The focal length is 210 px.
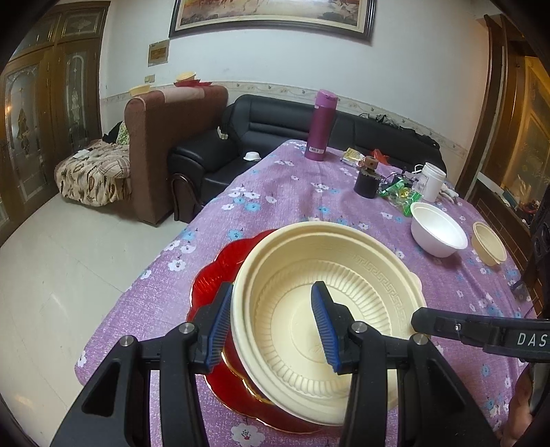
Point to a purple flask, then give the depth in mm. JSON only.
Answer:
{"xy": [321, 125], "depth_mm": 551}

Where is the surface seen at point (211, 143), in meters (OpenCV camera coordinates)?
(-0.430, -0.607, 1.328)

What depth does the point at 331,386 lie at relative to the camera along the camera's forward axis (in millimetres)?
108

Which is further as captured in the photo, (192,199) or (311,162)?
(192,199)

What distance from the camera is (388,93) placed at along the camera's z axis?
4.211 feet

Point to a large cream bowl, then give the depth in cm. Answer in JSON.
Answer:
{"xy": [344, 285], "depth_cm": 17.4}

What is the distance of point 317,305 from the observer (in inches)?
4.22

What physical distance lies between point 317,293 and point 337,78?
72.89 inches

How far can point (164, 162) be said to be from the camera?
3.898ft

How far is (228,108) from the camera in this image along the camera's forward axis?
151.5 centimetres

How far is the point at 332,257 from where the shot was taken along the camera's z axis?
17.4cm

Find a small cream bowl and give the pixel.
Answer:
(488, 243)

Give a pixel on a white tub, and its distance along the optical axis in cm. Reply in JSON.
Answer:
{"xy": [431, 182], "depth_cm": 50.2}

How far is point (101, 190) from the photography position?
4.005 ft

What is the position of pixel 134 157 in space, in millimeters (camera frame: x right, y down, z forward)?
(-853, -452, 1034)

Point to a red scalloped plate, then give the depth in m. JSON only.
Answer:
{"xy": [213, 282], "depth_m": 0.176}

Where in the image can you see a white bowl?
[436,233]

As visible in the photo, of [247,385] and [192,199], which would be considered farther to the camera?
[192,199]

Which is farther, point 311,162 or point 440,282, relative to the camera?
point 311,162

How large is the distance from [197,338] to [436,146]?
80.02 inches

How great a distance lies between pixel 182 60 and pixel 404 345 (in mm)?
2433

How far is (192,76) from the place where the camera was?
1.115m

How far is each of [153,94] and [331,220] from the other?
1192mm
